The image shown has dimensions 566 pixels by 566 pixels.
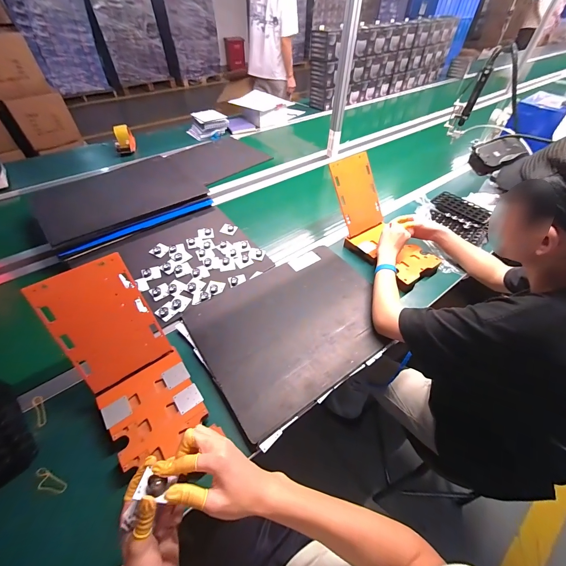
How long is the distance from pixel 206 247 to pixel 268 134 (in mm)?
1206

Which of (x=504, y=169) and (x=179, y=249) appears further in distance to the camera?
(x=179, y=249)

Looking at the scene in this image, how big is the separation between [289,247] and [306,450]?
0.70 m

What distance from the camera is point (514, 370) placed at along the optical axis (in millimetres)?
474

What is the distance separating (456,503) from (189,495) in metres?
1.10

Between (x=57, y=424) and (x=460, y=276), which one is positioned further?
(x=460, y=276)

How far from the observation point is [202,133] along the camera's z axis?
1.44 m

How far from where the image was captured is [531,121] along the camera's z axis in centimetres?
123.5

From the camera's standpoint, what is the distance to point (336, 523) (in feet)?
1.21

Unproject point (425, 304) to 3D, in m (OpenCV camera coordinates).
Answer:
(0.394, 0.058, 0.759)

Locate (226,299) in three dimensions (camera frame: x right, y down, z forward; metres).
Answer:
(-0.151, 0.045, 0.741)

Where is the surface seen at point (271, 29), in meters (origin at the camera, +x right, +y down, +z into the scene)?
(-0.076, -1.706, 1.846)

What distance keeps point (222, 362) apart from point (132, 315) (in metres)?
0.21

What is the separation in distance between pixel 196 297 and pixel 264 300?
7.31 inches

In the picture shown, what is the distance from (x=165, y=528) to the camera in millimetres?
349

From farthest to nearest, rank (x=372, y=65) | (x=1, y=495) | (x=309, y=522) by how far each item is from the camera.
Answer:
(x=372, y=65), (x=1, y=495), (x=309, y=522)

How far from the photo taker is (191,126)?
1.49 m

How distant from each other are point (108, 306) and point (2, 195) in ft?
3.17

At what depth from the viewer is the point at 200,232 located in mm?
898

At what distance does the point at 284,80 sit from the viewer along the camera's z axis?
83.15 inches

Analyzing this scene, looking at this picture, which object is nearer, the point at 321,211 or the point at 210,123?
the point at 321,211

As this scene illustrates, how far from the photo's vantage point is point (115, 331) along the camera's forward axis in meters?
0.55

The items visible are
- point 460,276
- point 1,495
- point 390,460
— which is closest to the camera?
point 1,495
